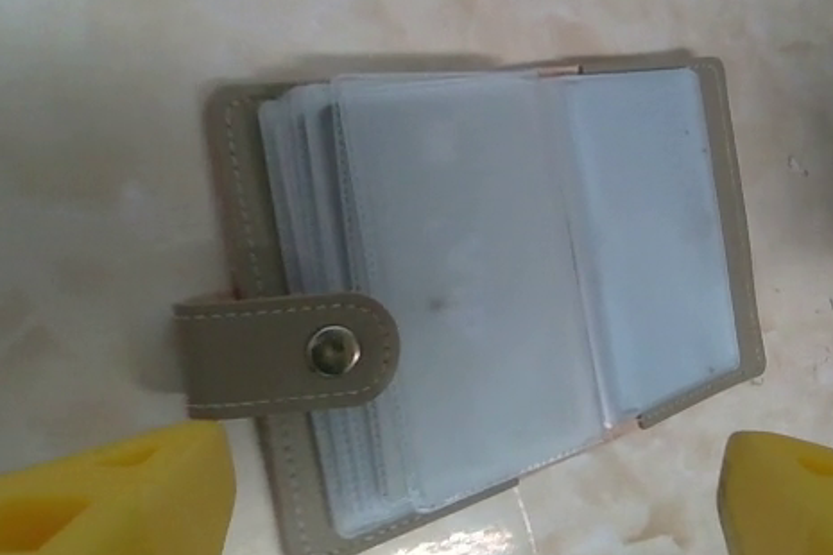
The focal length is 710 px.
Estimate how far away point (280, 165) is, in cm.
14.7
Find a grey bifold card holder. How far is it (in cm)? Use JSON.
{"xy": [489, 269], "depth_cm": 16.9}
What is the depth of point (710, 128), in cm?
22.5
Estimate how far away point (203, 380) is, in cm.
12.6
